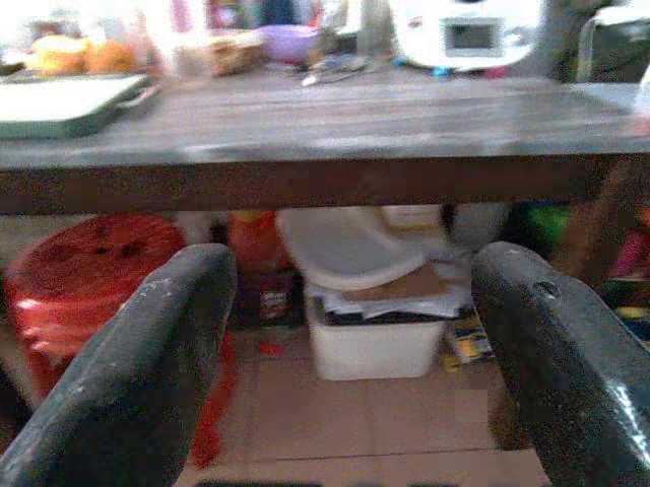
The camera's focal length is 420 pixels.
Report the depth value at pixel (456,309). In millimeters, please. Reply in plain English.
Measured from the camera, pixel (456,309) is 904 millimeters away.
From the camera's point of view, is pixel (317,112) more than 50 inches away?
nope
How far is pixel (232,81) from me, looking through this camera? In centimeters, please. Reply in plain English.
Looking through the camera, pixel (232,81) is about 72 centimeters away.
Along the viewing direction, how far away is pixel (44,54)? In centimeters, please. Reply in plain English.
The camera sees pixel (44,54) at a depth of 70 centimeters.
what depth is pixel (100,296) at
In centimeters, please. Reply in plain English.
From the lens, pixel (100,296) is about 62 centimeters away.
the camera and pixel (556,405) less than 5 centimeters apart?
nope
